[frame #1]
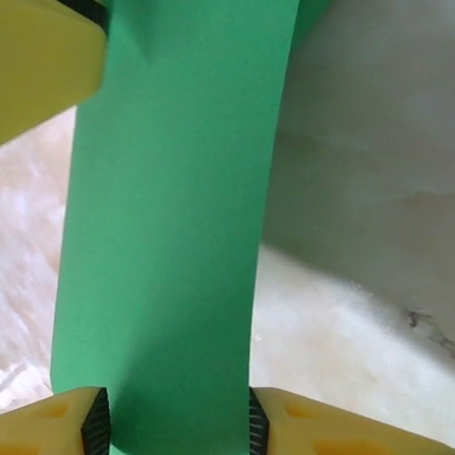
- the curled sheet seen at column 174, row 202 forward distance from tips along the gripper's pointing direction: 2 cm
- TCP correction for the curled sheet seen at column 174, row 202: left: 0 cm; up: 3 cm
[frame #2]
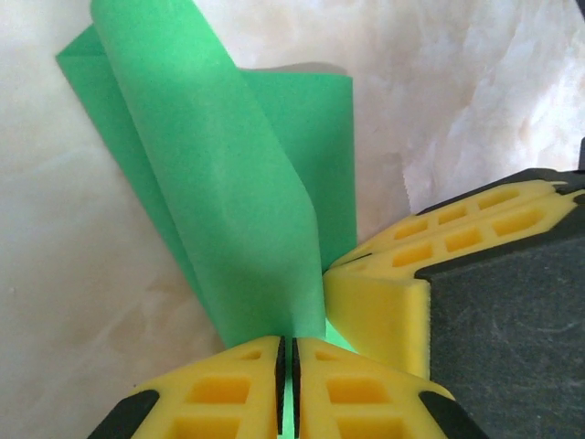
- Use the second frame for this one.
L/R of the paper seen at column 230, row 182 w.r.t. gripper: left
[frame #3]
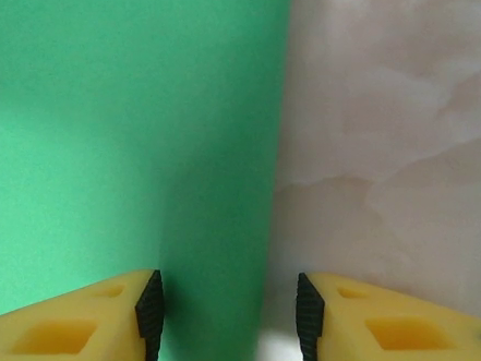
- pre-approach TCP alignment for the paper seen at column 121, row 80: left: 2 cm; up: 4 cm
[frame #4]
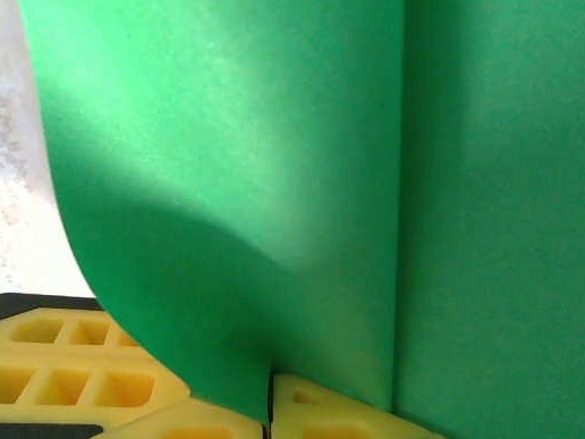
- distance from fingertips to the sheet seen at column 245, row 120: 6 cm
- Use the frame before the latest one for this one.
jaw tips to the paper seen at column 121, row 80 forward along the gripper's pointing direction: 2 cm
